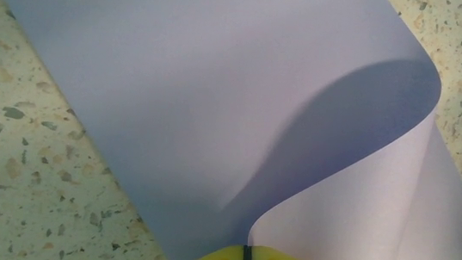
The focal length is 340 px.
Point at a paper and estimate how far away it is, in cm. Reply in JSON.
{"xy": [244, 77], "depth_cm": 10.1}
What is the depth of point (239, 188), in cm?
10.2
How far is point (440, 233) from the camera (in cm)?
11.7
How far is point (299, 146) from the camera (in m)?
0.105
